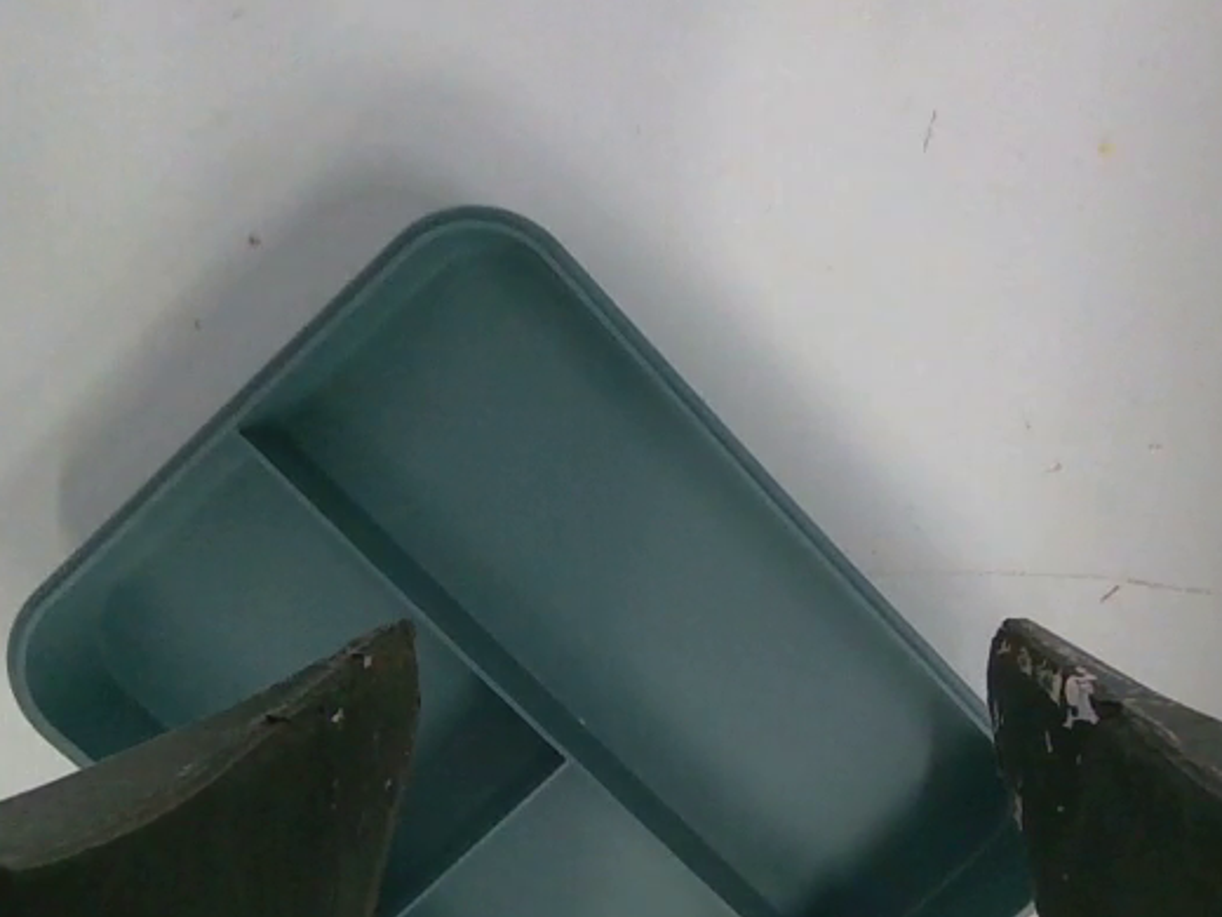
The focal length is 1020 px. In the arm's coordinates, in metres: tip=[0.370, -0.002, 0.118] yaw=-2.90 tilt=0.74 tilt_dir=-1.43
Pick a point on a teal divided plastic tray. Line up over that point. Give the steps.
Teal divided plastic tray: at (706, 871)
Going straight down, the gripper lands at: (669, 542)
Error right in the picture ≈ 0.008 m
Error up in the picture ≈ -0.081 m
Picture right, in the arm's axes = (cos(yaw), sin(yaw)) = (cos(-2.90), sin(-2.90)) = (-0.971, -0.239)
Picture up, in the arm's axes = (-sin(yaw), cos(yaw)) = (0.239, -0.971)
Move = error right × picture right + error up × picture up = 0.008 × (-0.971, -0.239) + (-0.081) × (0.239, -0.971) = (-0.027, 0.077) m
Goal = tip + move = (0.370, -0.002) + (-0.027, 0.077) = (0.343, 0.075) m
Length of the move = √((-0.027)² + 0.077²) = 0.082 m
Already lined up (within 0.02 m)? 0.082 ≥ 0.02, so no
